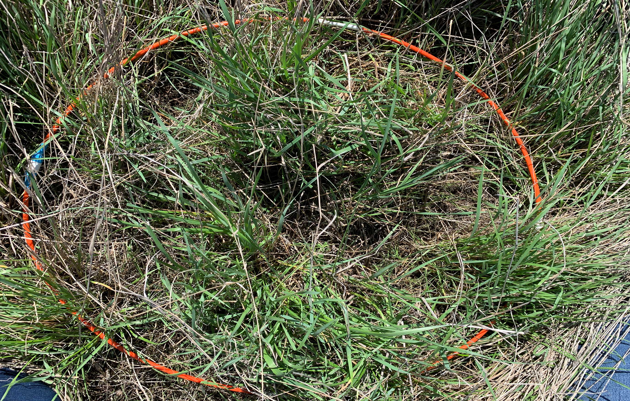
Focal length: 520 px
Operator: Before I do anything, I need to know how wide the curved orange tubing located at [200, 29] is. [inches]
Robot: about 18.9 in
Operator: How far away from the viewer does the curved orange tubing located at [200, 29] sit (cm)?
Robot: about 52.8 cm
